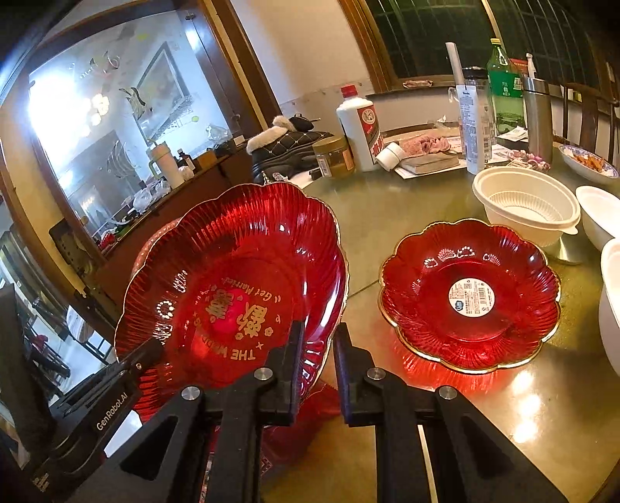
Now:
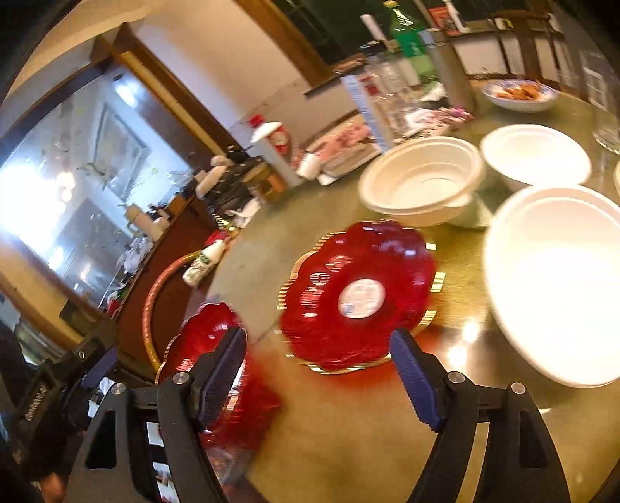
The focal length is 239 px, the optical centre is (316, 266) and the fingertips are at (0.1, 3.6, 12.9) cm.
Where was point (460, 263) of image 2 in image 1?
[561, 288]
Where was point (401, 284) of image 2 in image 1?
[519, 296]
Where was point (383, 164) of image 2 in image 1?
[486, 175]
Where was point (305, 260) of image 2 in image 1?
[410, 240]
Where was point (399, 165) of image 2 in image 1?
[498, 183]
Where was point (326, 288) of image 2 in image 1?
[433, 275]
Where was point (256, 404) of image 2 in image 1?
[317, 405]
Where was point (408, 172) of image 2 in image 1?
[500, 193]
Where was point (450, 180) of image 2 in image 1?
[536, 212]
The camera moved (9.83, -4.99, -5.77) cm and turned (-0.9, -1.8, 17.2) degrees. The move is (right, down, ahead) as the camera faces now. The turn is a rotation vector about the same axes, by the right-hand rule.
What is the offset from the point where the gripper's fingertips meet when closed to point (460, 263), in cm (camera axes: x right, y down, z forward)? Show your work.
Same point in image 1: (561, 288)
Lens distortion: too large to triangulate
Depth by eye ~ 20.0 cm
Right of the camera ~ 13.8 cm
Down from the camera ~ -0.3 cm
From the fingertips = (right, down, depth) - fingertips = (13.8, -0.3, 20.0) - (0.1, 3.6, 12.9) = (13.7, -3.9, 7.1) cm
Is that point where the fingertips would close? no
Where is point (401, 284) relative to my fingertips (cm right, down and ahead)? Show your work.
Same point in image 1: (519, 296)
Lens distortion: too large to triangulate
Depth by eye ~ 20.5 cm
Right of the camera ~ 7.6 cm
Down from the camera ~ 1.6 cm
From the fingertips = (right, down, depth) - fingertips = (7.6, 1.6, 20.5) - (0.1, 3.6, 12.9) = (7.5, -2.0, 7.6) cm
Is that point where the fingertips would close? no
